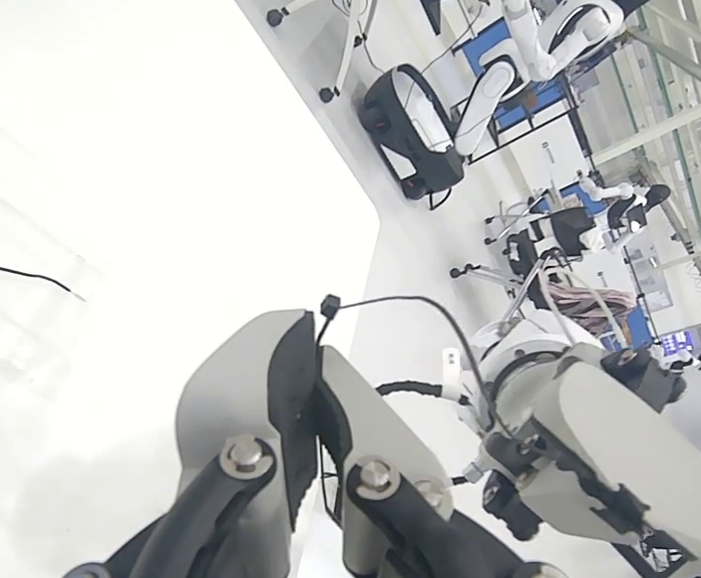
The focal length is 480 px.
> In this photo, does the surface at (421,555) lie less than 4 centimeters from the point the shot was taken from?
no
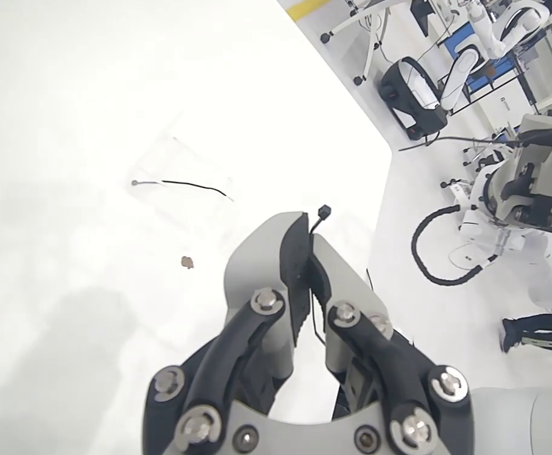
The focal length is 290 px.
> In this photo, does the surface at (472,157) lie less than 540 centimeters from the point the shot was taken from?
yes
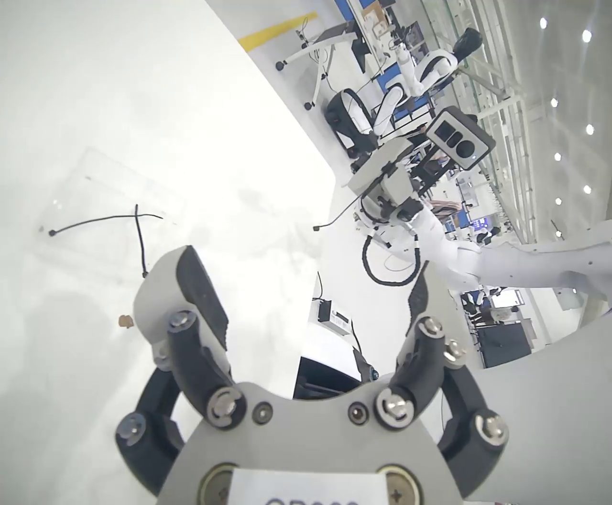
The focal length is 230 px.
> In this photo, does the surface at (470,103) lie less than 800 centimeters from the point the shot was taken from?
yes
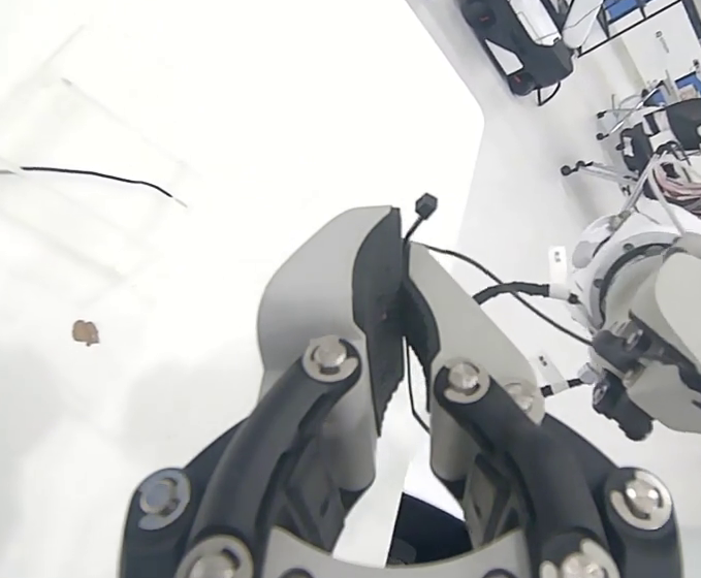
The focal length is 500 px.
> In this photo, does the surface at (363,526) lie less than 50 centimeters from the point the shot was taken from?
yes
